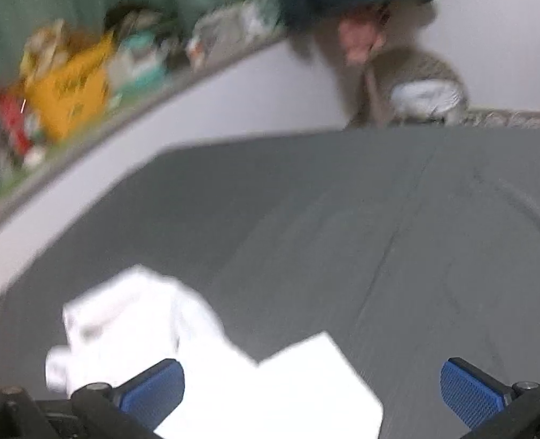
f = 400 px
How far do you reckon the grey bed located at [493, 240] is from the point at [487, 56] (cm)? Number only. 139.1
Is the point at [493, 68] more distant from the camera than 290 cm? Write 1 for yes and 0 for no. 0
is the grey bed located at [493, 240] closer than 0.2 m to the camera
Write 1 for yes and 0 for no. 0
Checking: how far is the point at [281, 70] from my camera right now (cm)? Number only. 145.7
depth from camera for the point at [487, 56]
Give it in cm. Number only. 136.6
